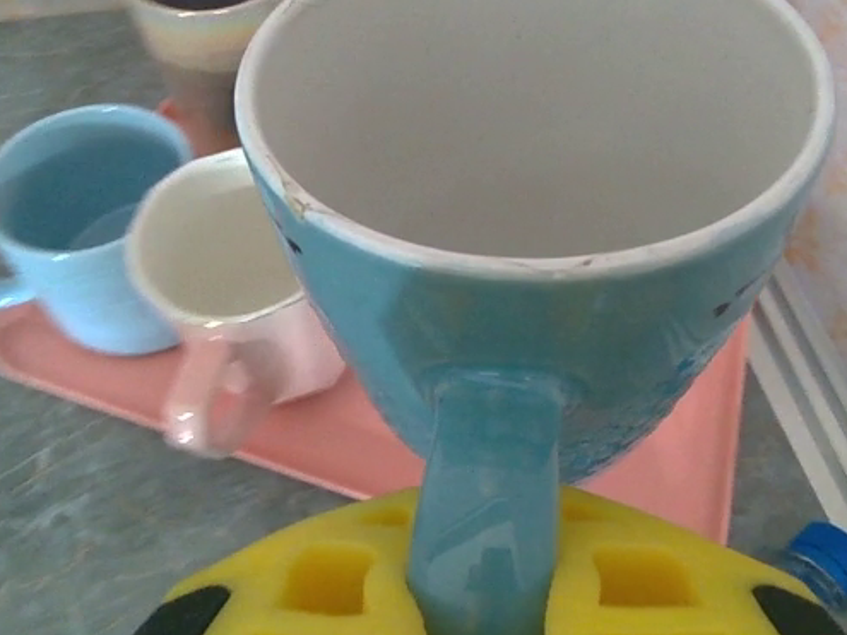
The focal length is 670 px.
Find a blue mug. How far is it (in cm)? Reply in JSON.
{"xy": [533, 199], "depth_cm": 14.4}
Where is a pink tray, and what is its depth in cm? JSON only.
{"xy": [361, 447], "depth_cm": 32.7}
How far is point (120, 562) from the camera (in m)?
0.295
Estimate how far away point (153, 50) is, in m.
0.353
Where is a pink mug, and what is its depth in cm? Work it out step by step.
Pixel: (233, 302)
Endpoints: (152, 190), (261, 415)
Apparent size = √((261 - 152)² + (415 - 190)²) = 250 px
Physical size ≈ 10.2 cm
Distance = focal length × physical size / apparent size = 670 × 10.2 / 250 = 27.3 cm
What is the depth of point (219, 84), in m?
0.356
